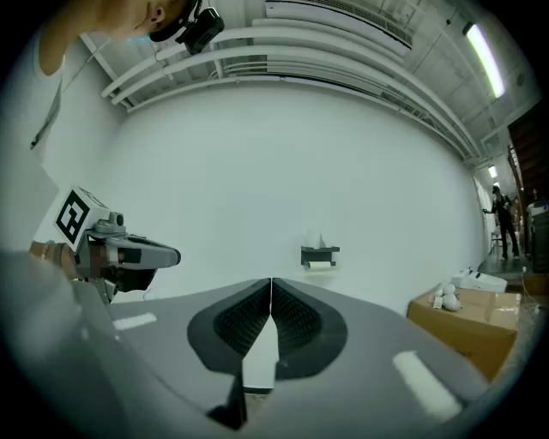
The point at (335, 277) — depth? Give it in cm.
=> Along the camera's viewing axis, the point at (335, 277) is 63.0 cm out.
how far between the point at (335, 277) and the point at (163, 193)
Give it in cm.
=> The point at (163, 193) lies at a distance from the point at (335, 277) of about 116.4 cm.
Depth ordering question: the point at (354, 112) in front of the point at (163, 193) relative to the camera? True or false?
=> false
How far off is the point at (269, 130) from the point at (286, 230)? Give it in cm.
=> The distance separating the point at (286, 230) and the point at (269, 130) is roughly 67.0 cm.
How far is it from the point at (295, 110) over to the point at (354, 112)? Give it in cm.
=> From the point at (295, 110) to the point at (354, 112) it is 57.7 cm.
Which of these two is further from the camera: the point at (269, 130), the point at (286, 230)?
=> In this photo, of the point at (269, 130) and the point at (286, 230), the more distant one is the point at (269, 130).
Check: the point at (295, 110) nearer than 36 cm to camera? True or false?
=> false
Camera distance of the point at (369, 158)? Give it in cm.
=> The camera depth at the point at (369, 158) is 78.2 cm.
